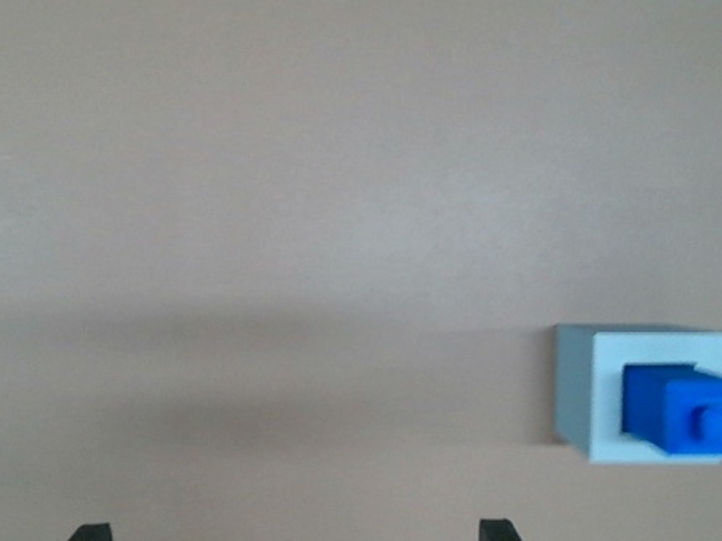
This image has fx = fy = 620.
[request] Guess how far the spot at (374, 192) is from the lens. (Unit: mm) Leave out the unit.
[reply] 505
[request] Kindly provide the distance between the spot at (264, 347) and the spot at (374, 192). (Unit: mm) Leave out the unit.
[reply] 155
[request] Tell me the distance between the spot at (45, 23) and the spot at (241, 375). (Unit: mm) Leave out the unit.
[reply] 330
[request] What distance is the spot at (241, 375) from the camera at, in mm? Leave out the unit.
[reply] 501
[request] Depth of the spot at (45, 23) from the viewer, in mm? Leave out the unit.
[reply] 502
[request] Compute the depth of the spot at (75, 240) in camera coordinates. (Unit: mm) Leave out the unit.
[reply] 500
